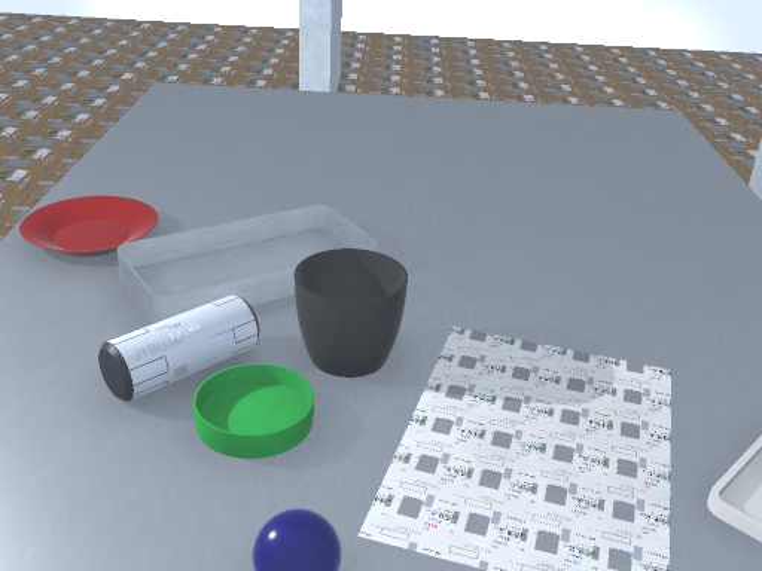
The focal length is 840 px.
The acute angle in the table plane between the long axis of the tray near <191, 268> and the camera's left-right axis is 32 deg.
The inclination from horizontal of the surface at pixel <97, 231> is 0 deg.
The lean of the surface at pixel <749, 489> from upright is 90 deg.
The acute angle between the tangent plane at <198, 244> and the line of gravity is 1 deg.
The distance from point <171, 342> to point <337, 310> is 0.142 m.
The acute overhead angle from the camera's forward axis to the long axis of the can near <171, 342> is 45 deg.
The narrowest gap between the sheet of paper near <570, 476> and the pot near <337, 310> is 0.042 m.
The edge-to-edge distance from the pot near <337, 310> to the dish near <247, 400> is 0.032 m.
